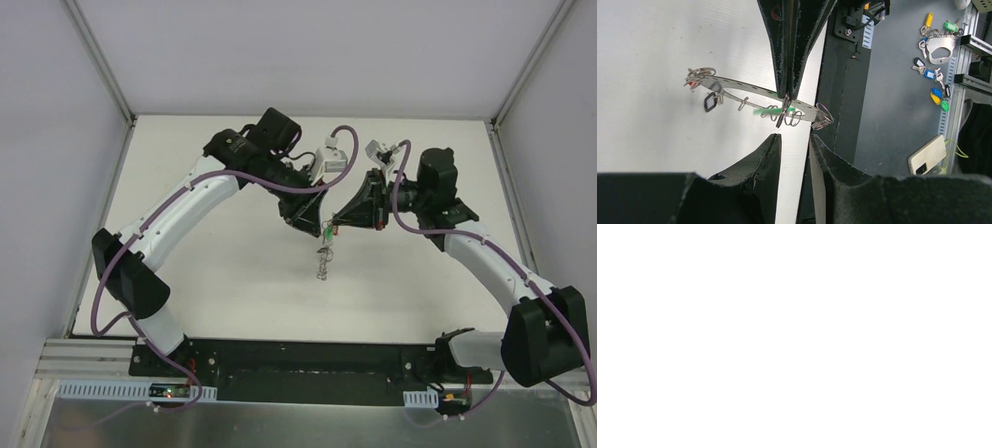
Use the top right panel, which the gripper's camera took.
1. How far forward is the dark tag near (709, 102), measured from the fingertips along where the gripper points? Give it in m. Digits only.
0.154
2. The dark tag near (709, 102), relative to the gripper: left side or right side?
left
